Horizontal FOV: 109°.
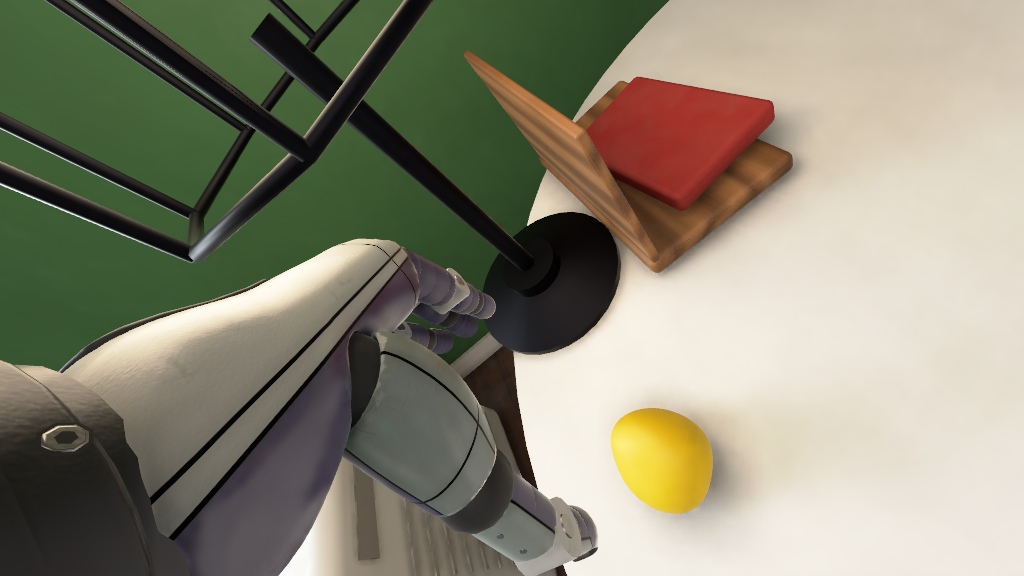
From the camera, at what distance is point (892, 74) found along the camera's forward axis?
37.4 cm

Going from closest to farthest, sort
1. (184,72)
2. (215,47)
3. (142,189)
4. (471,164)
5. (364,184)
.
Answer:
(184,72) < (142,189) < (215,47) < (364,184) < (471,164)

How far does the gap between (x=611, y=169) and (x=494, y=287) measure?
231 millimetres

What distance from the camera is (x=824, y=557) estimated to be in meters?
0.26

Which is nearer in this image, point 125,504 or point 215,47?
point 125,504

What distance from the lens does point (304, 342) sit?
0.07 meters

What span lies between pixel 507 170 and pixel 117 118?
2.556 feet

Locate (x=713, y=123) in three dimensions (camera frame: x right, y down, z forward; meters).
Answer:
(0.224, -0.183, 0.408)

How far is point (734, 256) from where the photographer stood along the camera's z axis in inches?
15.18

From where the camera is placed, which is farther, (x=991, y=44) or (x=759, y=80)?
(x=759, y=80)

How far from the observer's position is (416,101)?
81.7cm

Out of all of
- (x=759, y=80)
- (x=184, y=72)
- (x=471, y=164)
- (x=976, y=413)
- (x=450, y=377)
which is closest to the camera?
(x=450, y=377)

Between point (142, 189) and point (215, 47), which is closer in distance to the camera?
point (142, 189)

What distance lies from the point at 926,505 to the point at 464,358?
1293 millimetres

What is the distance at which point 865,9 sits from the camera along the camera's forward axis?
1.389 feet

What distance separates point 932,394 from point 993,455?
0.04m

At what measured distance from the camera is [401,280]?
0.361ft

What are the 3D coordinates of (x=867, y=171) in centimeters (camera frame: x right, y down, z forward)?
(33.8, -11.1, 34.9)

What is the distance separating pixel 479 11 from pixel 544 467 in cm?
84.7

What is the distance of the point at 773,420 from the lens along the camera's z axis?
1.007ft

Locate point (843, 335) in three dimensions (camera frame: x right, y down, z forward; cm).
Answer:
(27.6, 3.9, 30.5)

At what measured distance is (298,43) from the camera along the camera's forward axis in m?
0.26

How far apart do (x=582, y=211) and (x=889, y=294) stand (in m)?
0.34
